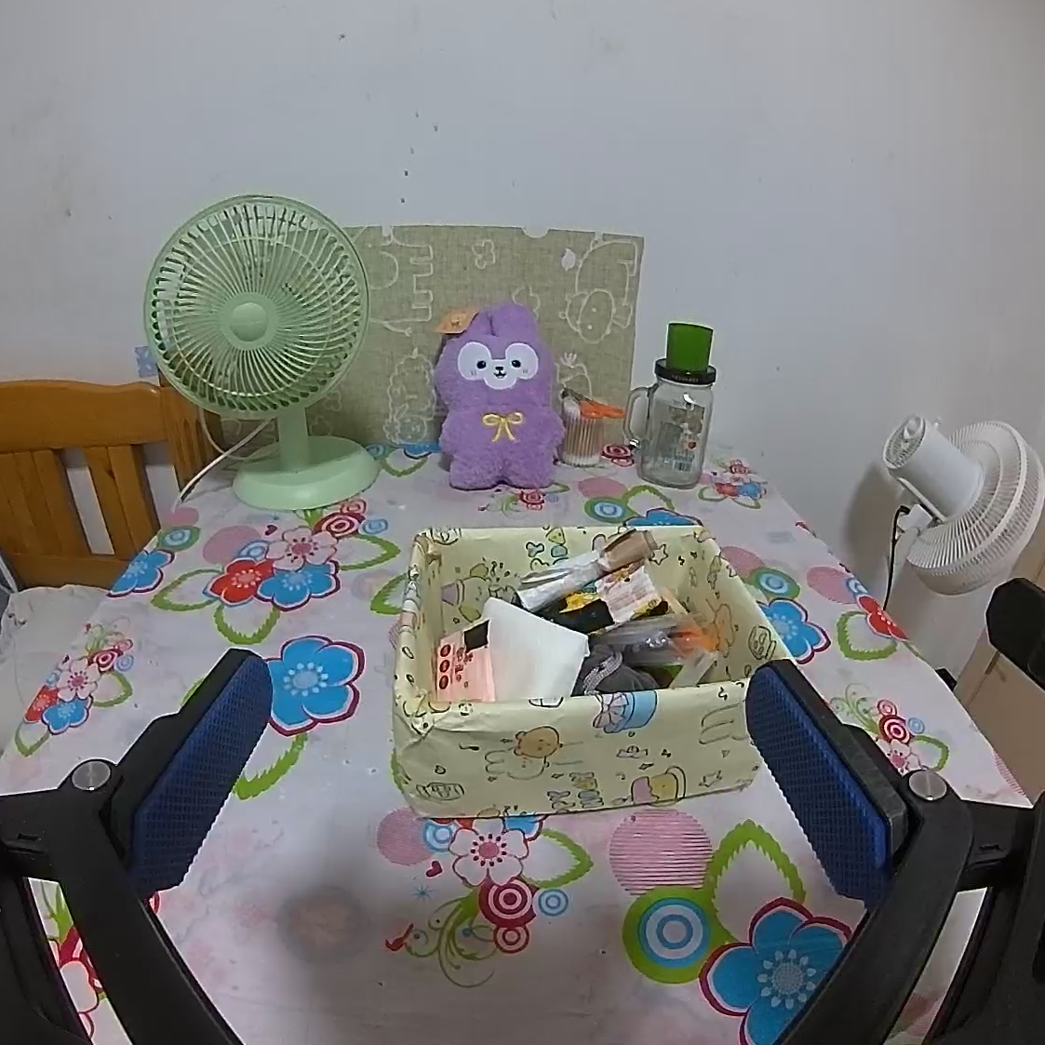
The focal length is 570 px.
Find the distance between the yellow cartoon-print storage box @ column 575, row 758 and the camera. Reply in plain English.

The yellow cartoon-print storage box @ column 575, row 758 sits about 9.7 in away.

Find the distance between the white floor fan @ column 975, row 505 and the camera. Reply in plain English.

The white floor fan @ column 975, row 505 sits about 24.8 in away.

Find the distance between the bench @ column 43, row 462 and the camera. Reply in plain English.

The bench @ column 43, row 462 sits about 26.6 in away.

Find the distance between the green patterned board @ column 501, row 277 and the camera. Reply in plain English.

The green patterned board @ column 501, row 277 sits about 26.6 in away.

Find the distance between the green lid @ column 689, row 347 and the camera. Reply in plain English.

The green lid @ column 689, row 347 sits about 23.4 in away.

Find the distance between the green desk fan @ column 259, row 333 and the camera. Reply in plain English.

The green desk fan @ column 259, row 333 sits about 17.9 in away.

What is the depth value of the purple plush rabbit @ column 498, row 409? Reply in plain English.

Around 24.4 in.

i wonder if the purple plush rabbit @ column 498, row 409 is wider than 10 in

Nope

